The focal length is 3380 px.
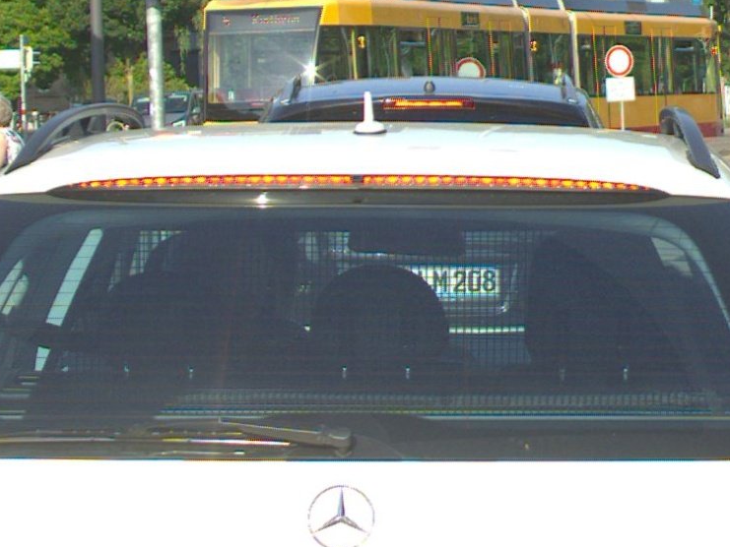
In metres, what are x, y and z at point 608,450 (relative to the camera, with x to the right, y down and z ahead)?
(0.33, 0.24, 4.52)

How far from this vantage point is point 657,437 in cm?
453

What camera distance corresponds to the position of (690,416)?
179 inches

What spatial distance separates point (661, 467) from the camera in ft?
14.8

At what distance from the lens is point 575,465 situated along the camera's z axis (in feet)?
14.5

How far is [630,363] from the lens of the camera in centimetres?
445

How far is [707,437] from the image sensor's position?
15.0 ft

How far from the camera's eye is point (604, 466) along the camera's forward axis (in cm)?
446

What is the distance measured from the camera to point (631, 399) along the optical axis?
4566 millimetres

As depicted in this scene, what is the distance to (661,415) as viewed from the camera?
4510mm
